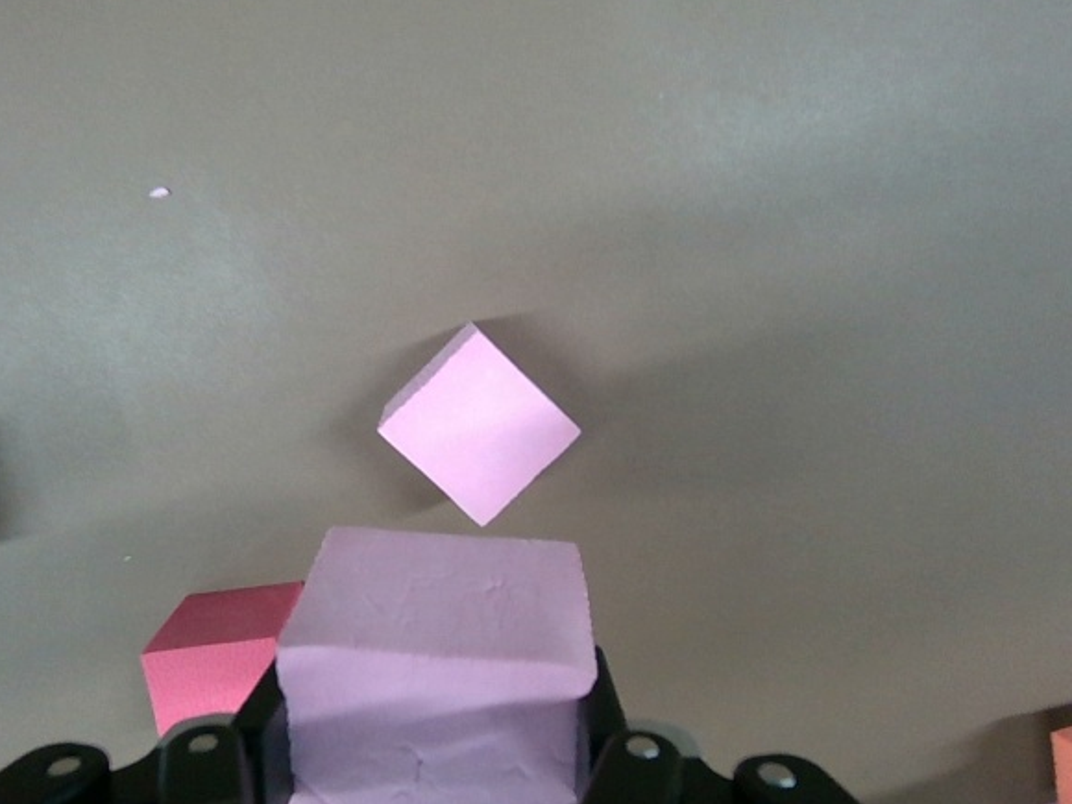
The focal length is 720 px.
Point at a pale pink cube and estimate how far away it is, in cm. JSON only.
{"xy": [437, 658], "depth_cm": 12.7}
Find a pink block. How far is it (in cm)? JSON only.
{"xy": [470, 422], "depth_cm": 29.9}
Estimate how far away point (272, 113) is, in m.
0.32
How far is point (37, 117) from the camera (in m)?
0.31
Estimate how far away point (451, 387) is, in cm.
29.5
